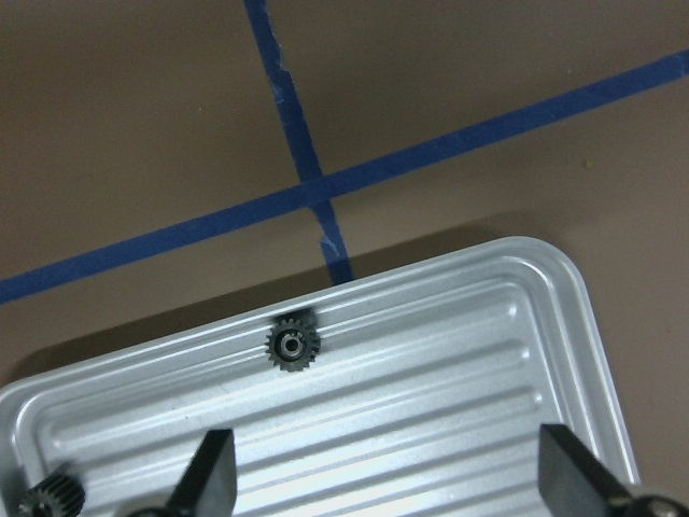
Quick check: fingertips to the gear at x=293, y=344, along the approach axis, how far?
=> 51 millimeters along the approach axis.
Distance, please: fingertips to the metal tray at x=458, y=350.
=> I estimate 67 millimeters.
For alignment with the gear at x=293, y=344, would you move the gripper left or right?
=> Left, judging by the image.
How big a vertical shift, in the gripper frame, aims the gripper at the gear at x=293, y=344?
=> It's 16 millimeters up.
